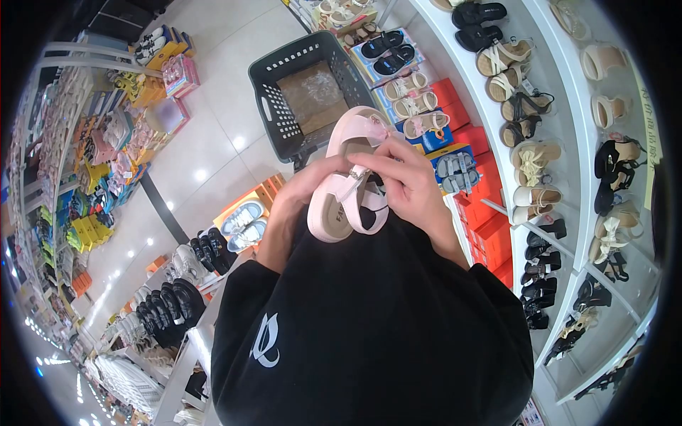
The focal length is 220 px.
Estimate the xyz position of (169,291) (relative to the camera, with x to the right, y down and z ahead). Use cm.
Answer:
(-59.7, 28.9, 58.6)

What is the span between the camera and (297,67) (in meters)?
0.921

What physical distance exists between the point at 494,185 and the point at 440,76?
2.344 feet

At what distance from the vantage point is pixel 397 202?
0.245 metres

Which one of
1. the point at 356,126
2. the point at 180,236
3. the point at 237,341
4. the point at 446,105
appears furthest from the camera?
the point at 180,236

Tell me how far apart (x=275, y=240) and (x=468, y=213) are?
1222 millimetres

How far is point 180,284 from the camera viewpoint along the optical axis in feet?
1.981

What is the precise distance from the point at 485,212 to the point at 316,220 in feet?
4.023

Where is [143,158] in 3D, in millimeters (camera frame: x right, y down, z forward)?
(-1354, -377, 1078)

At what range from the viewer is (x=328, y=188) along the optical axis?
0.281 m

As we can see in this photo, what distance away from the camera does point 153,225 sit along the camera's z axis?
1.394m

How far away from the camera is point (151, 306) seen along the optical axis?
604mm

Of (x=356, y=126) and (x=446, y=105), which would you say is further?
(x=446, y=105)

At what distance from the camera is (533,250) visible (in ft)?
2.331

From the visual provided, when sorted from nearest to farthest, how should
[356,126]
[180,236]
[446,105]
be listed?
1. [356,126]
2. [446,105]
3. [180,236]

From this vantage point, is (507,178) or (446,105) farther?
(446,105)

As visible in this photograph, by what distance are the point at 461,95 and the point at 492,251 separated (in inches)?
37.55

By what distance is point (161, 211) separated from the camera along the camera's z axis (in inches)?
51.74

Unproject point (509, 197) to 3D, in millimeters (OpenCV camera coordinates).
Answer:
(694, -54, 655)

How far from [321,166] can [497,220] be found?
1204 millimetres

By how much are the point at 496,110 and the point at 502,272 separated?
3.686ft

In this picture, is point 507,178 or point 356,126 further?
point 507,178

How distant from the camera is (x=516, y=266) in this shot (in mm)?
778
